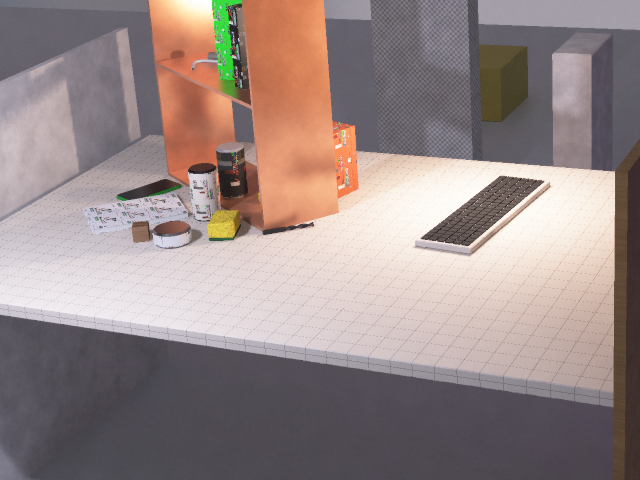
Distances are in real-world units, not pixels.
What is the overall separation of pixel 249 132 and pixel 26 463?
2828mm

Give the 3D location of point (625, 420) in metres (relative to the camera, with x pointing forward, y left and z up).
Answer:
(2.328, -0.508, -0.300)

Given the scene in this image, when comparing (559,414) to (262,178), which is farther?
(559,414)

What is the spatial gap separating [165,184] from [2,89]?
1.474 ft

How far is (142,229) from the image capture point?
3098 millimetres

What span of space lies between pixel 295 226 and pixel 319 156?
0.17 metres

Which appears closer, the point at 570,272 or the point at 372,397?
the point at 570,272

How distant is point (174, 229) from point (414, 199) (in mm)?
567

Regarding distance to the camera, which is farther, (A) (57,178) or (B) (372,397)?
(B) (372,397)

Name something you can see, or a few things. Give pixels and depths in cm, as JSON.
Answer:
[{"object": "phone", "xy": [150, 190], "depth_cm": 340.0}, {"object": "sponge", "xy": [224, 225], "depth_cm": 306.6}]

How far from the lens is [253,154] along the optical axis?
3627 millimetres

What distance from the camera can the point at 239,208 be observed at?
3239mm

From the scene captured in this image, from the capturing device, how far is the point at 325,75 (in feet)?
10.05

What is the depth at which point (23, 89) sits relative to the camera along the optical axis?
3388 mm

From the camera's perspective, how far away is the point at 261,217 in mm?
3175

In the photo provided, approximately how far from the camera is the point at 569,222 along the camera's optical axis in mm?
3035

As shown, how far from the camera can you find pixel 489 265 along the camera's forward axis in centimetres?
285.1

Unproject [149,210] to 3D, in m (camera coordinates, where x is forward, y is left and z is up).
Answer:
(3.255, 0.397, 0.069)
